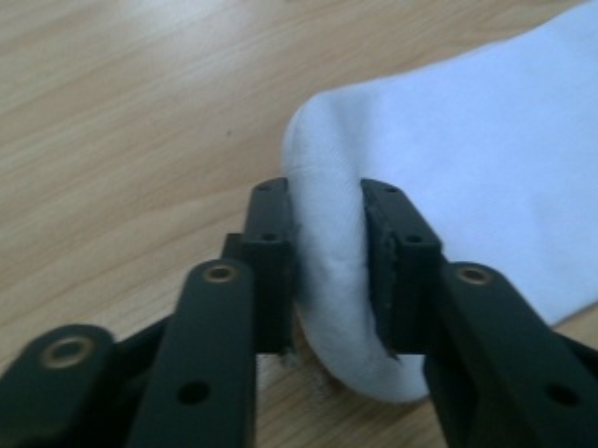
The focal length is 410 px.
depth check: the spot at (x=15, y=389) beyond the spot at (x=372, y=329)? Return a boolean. false
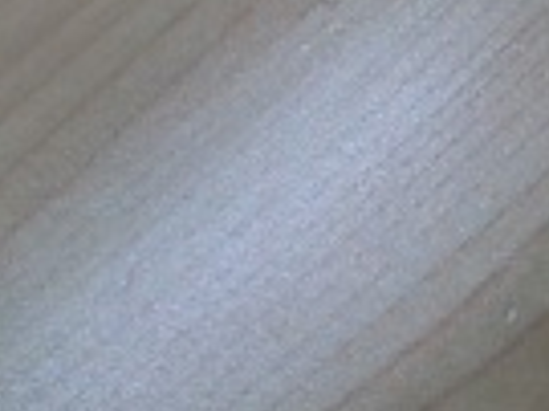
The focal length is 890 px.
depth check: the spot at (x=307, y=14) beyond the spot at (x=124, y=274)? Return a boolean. true
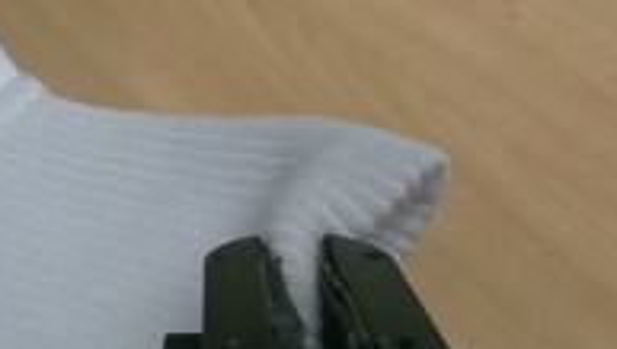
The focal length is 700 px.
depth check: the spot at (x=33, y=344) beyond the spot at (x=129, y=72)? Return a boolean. false
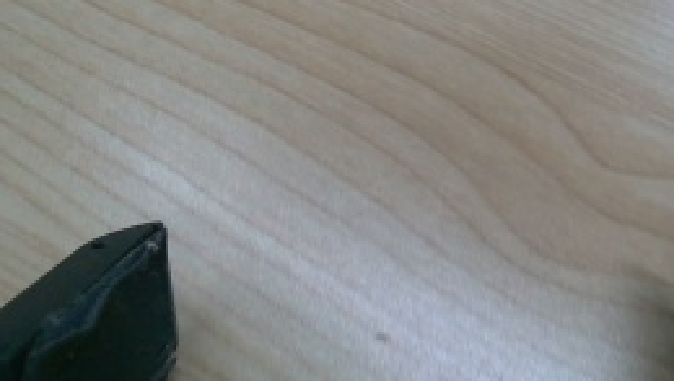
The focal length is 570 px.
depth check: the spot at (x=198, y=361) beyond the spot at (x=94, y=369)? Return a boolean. true
